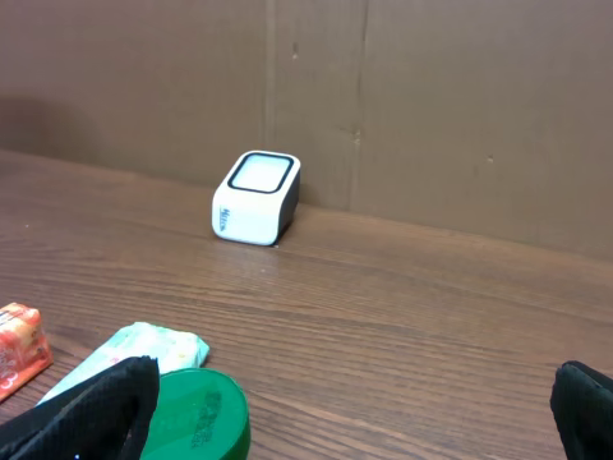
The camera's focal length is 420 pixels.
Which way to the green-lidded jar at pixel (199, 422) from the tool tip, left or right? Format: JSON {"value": "left"}
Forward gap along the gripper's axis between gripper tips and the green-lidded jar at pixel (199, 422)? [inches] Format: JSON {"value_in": 2.7}
